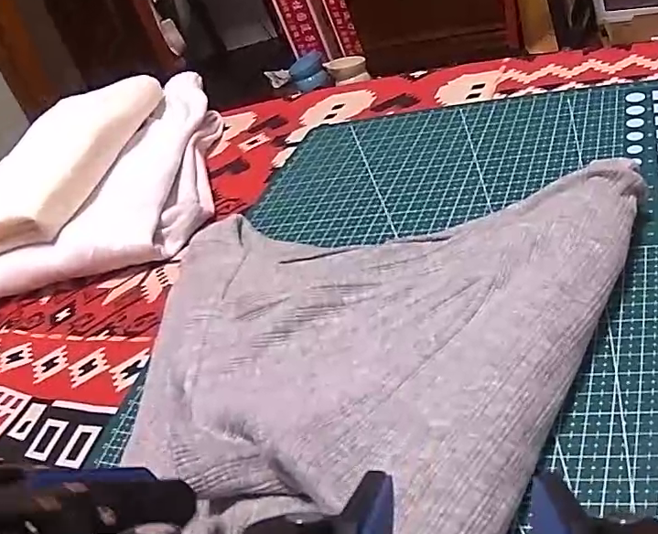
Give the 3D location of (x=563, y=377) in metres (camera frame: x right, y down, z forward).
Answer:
(0.089, 0.042, 0.247)

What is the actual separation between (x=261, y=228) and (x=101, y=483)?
0.264 metres

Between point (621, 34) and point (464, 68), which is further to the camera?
point (621, 34)

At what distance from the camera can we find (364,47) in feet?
6.349

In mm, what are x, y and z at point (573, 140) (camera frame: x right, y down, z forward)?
(149, -81, 399)

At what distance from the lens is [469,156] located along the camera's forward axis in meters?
0.429

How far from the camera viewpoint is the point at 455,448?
22.9cm

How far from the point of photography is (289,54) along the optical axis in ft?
7.673

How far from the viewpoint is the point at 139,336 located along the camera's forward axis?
418mm

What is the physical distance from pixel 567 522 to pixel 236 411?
225 millimetres

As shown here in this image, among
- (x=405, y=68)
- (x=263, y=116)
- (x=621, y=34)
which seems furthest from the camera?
(x=405, y=68)

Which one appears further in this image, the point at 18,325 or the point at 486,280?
the point at 18,325

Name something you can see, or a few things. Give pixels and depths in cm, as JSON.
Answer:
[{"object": "grey garment", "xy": [386, 353], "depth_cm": 29.6}, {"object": "cutting mat", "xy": [633, 453], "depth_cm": 21.8}]

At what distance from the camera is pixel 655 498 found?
0.201 m

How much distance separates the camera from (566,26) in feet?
5.043

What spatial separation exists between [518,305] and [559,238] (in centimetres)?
4.6

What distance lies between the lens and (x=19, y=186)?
53.6 cm

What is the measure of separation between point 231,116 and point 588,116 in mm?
386
